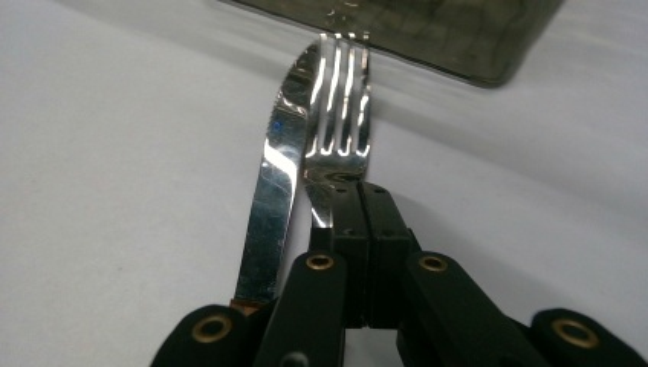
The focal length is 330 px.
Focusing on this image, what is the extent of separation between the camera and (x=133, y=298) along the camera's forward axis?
10.9 cm

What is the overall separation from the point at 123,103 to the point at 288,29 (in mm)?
79

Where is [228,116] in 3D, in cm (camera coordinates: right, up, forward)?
(-3.8, 2.7, 13.4)

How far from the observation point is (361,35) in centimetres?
13.3

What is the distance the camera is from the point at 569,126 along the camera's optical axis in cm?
12.1

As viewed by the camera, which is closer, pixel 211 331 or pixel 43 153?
pixel 211 331

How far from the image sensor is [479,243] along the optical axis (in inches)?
4.25

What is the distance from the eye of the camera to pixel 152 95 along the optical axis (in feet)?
0.46

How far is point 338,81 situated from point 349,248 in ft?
0.22

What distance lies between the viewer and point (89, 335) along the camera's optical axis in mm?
106

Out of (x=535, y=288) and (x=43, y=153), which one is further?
(x=43, y=153)

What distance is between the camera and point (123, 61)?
0.15 metres

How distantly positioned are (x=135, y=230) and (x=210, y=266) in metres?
0.03

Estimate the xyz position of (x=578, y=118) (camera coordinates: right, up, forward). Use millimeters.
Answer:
(94, 24, 122)

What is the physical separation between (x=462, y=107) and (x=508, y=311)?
73mm

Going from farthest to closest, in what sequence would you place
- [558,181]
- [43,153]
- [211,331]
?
[43,153] > [558,181] > [211,331]

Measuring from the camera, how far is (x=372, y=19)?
126mm

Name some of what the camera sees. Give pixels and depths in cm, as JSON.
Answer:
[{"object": "knife", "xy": [278, 153], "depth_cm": 10.7}, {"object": "fork", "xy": [341, 98], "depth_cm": 11.5}]
